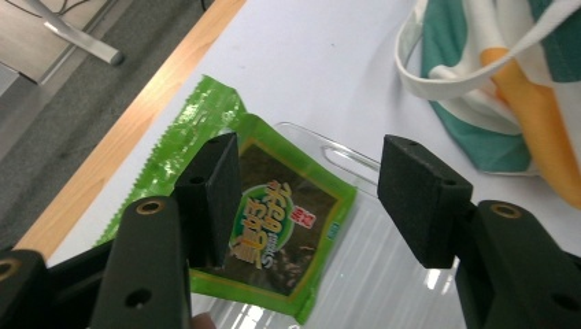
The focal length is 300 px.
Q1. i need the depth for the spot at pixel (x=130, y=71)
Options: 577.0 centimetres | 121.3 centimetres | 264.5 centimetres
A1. 121.3 centimetres

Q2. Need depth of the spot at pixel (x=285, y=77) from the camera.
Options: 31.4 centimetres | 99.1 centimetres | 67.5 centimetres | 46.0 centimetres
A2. 31.4 centimetres

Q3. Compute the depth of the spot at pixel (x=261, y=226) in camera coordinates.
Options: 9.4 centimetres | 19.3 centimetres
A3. 19.3 centimetres

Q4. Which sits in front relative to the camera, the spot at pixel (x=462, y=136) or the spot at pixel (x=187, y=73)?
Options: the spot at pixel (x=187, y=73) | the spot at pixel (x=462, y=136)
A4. the spot at pixel (x=462, y=136)

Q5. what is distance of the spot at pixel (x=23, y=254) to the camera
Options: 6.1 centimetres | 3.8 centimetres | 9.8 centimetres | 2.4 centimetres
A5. 6.1 centimetres

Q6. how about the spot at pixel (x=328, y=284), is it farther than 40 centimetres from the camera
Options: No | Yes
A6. No

